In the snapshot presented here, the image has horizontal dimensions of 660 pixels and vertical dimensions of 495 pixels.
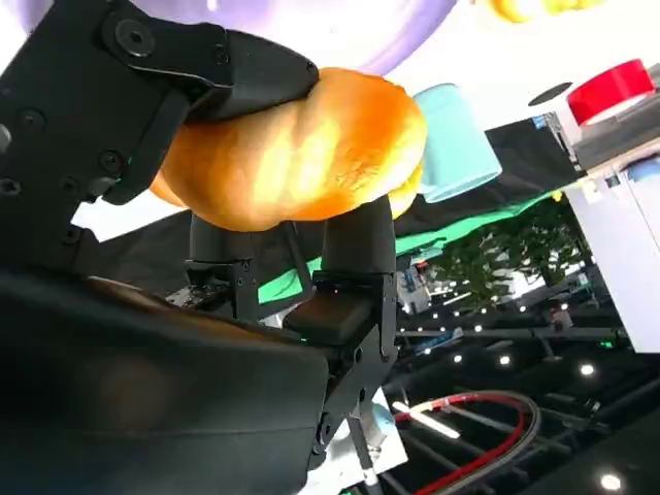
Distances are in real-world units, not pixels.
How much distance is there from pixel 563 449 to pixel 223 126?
439.6 cm

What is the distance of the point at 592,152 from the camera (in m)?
2.07

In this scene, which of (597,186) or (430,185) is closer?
(430,185)

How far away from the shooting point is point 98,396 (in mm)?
51

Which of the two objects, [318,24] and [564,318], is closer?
[318,24]

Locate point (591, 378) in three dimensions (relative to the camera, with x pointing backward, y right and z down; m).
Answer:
(-4.284, 2.795, 1.371)

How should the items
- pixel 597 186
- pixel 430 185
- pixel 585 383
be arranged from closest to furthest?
pixel 430 185, pixel 597 186, pixel 585 383

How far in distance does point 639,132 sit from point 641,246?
0.70 meters

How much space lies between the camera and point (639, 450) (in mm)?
3078

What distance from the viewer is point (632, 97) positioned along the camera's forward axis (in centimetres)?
52.0

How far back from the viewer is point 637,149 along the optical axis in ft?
5.53

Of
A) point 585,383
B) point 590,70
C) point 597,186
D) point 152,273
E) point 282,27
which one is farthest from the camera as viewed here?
point 585,383

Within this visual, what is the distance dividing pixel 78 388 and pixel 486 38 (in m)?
0.37

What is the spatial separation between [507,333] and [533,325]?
32.3cm

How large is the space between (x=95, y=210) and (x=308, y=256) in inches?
19.35

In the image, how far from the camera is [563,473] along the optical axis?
3.24m

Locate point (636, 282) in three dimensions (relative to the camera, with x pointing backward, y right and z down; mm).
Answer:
(-2356, 1805, 182)

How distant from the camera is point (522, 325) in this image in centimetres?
505.6

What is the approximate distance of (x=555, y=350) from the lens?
4872 millimetres

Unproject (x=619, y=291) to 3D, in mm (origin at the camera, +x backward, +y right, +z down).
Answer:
(-2472, 1784, 248)

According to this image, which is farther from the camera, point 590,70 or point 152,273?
point 152,273

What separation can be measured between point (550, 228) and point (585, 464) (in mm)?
2177

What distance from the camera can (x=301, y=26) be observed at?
0.706ft
